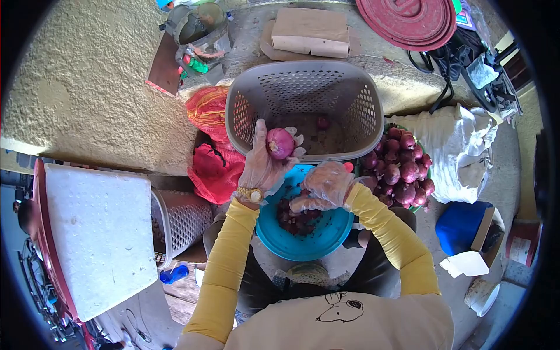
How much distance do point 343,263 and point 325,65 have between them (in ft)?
2.774

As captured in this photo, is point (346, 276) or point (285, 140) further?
point (346, 276)

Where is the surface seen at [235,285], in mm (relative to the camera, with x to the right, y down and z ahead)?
(-75, 218, 305)

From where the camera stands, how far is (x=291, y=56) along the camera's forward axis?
525 mm

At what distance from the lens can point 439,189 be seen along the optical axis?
535mm

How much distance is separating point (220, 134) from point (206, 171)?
0.768ft

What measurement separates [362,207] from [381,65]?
21.64 inches

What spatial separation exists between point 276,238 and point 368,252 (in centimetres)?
41.1

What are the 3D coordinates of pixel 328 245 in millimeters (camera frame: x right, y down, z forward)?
(219, 280, 663)

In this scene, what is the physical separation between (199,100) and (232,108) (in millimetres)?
166

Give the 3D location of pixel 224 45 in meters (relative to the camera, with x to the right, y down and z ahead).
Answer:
(-0.182, -0.480, 0.522)

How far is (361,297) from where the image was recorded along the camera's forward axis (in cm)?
24.3

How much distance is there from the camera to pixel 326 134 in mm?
822

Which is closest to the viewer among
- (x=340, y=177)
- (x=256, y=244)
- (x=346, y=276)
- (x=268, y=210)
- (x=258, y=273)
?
(x=340, y=177)

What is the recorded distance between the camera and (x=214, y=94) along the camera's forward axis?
58.3cm

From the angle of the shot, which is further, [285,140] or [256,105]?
[256,105]

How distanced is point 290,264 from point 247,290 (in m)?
0.545

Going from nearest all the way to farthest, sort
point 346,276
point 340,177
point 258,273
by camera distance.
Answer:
point 340,177 → point 258,273 → point 346,276

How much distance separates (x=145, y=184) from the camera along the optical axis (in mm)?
471

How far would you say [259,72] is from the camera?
1.688 ft

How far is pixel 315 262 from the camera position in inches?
31.41

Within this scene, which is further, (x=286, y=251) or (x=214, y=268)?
(x=286, y=251)

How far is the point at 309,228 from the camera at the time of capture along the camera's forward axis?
2.649 feet
